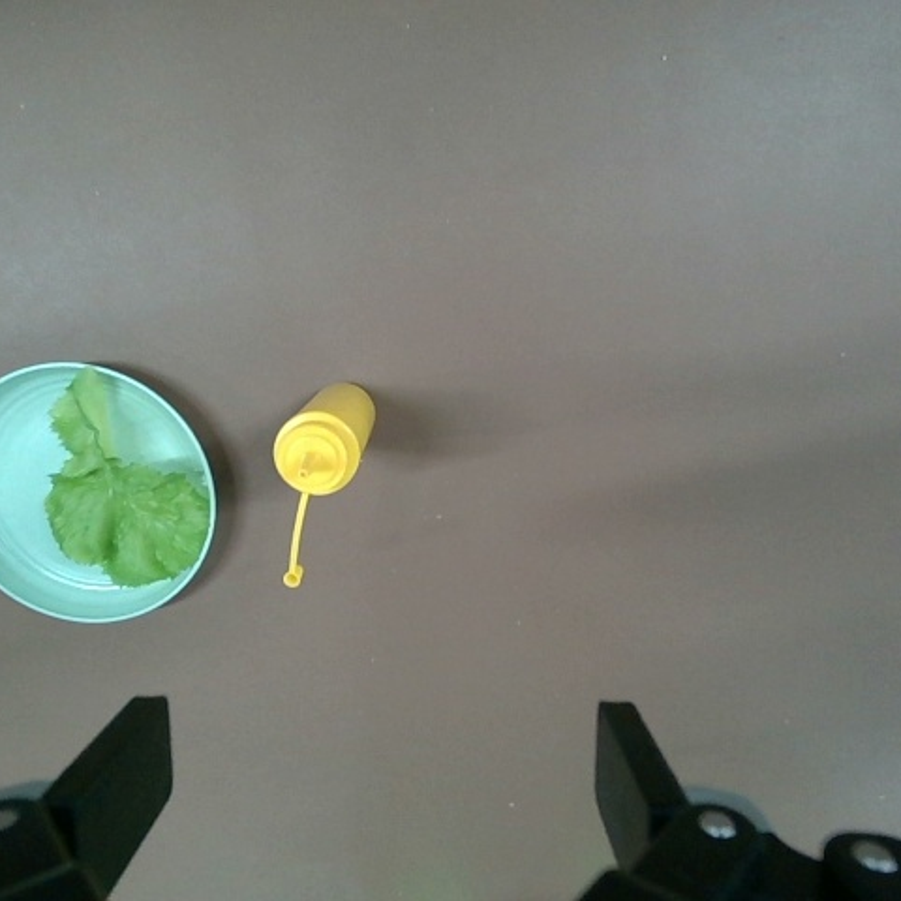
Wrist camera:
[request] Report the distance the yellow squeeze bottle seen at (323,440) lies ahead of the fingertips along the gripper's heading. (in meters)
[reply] 0.237 meters
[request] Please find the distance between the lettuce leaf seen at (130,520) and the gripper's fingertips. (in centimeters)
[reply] 43.7 centimeters
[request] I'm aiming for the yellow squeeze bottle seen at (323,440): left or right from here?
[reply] left
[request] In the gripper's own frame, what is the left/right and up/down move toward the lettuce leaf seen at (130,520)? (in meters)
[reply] 0.216 meters to the left / 0.034 meters down
